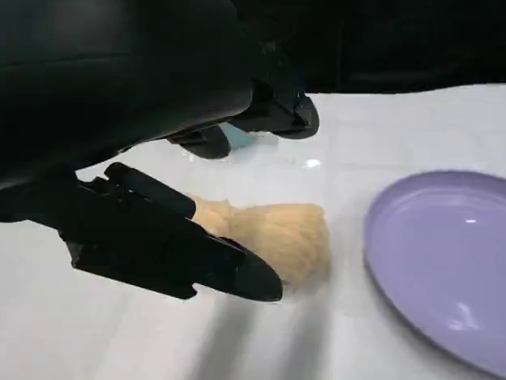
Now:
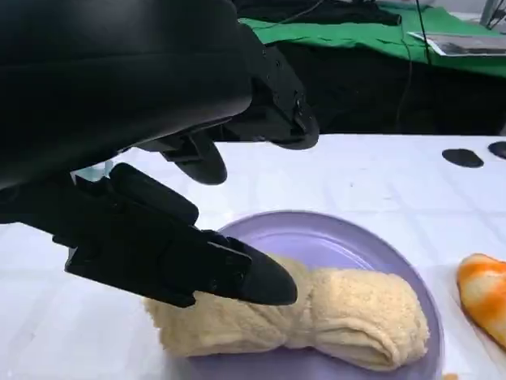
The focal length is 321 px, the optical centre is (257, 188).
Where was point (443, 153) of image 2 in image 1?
out of view
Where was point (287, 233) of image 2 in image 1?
[454, 192]
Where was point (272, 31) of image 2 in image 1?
out of view
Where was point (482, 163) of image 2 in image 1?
out of view
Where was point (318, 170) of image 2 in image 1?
[473, 126]
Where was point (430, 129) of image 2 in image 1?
out of view
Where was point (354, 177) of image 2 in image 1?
out of view
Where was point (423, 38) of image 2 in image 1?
out of view
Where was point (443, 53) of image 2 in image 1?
out of view
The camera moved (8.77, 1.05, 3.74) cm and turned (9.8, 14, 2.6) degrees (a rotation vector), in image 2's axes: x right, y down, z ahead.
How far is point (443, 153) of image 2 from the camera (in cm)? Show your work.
Same point in image 1: out of view, so can't triangulate
Estimated depth: about 48.6 cm
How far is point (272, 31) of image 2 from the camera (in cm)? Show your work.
Same point in image 1: out of view, so can't triangulate
Estimated depth: about 73.9 cm
